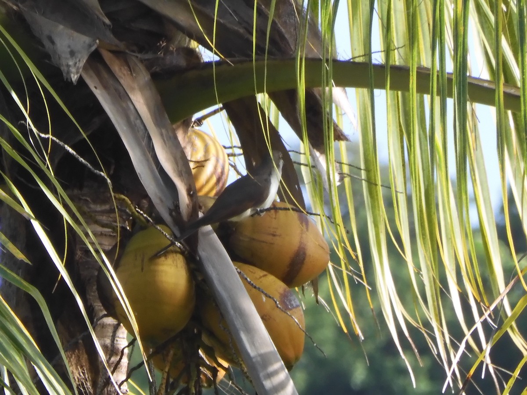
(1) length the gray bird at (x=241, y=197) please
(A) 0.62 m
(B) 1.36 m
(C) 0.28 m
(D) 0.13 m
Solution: C
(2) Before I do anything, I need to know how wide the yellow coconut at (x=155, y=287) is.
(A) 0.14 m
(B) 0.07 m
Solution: A
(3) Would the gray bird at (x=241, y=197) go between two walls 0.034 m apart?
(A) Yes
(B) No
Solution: B
